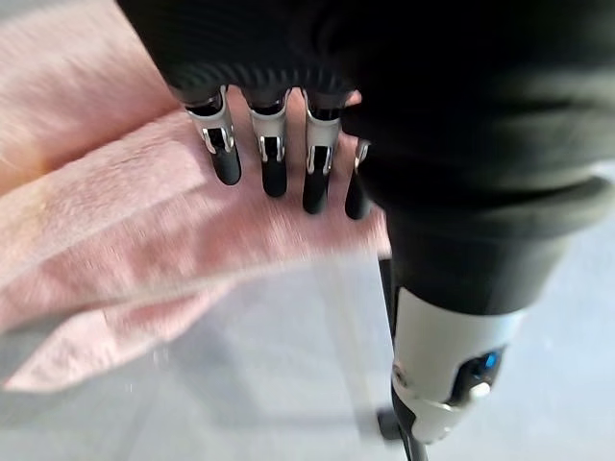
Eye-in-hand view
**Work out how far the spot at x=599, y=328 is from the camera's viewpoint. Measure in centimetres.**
31.0

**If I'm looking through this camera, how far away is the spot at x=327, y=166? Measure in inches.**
5.5

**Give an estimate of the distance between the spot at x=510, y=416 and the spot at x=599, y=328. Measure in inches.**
5.8

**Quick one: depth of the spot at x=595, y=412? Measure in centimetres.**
37.0

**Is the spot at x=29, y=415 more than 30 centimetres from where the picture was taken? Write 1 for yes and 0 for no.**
1

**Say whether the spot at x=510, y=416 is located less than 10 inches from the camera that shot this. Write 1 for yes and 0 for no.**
0

